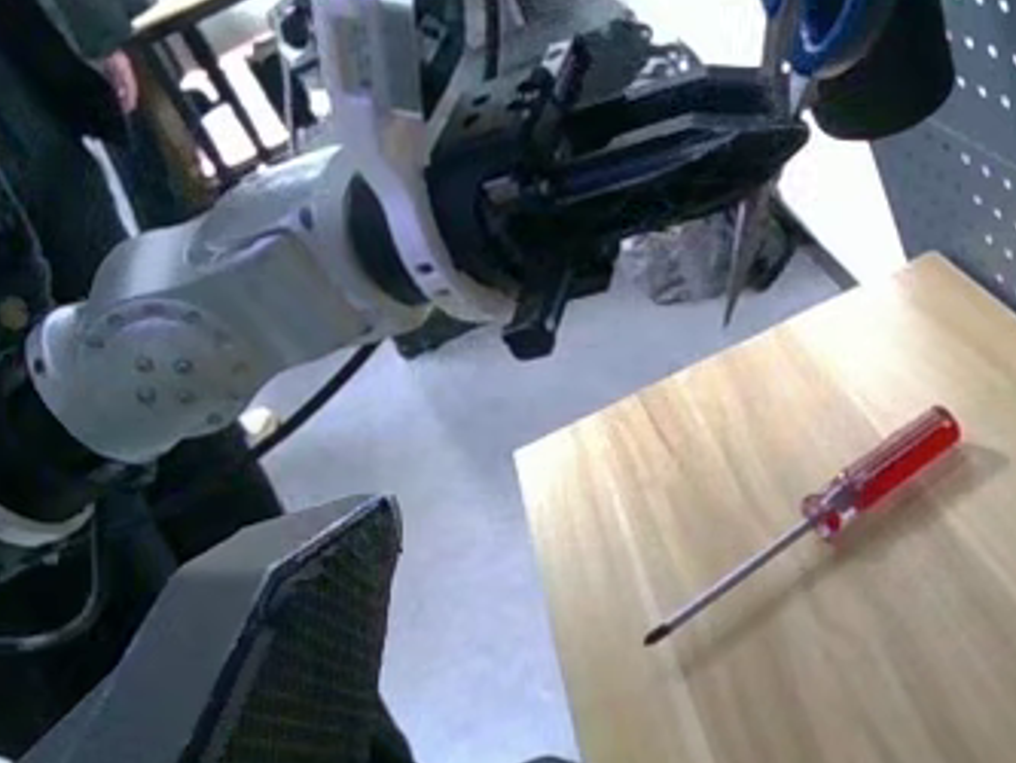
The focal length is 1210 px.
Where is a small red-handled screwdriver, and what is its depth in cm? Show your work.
Pixel: (813, 517)
Opposite edges: (653, 643), (953, 417)
Apparent size = sqrt((953 - 653)^2 + (643 - 417)^2) = 376 px
True size: about 17.5 cm
Distance = focal length * true size / apparent size = 1210 * 17.5 / 376 = 56.3 cm
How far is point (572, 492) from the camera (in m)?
0.695
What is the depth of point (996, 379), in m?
0.609
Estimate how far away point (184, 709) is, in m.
0.067
